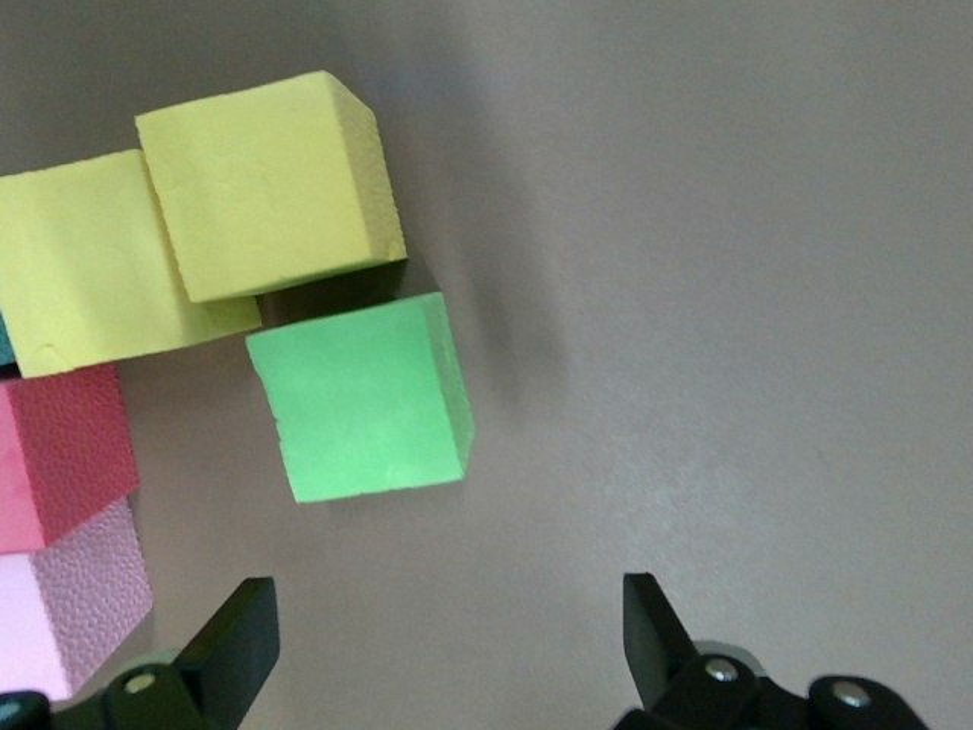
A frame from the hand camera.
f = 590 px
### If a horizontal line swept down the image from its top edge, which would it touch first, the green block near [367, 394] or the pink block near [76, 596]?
the green block

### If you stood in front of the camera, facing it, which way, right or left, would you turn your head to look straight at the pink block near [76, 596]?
right

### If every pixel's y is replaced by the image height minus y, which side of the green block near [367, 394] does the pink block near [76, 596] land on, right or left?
left

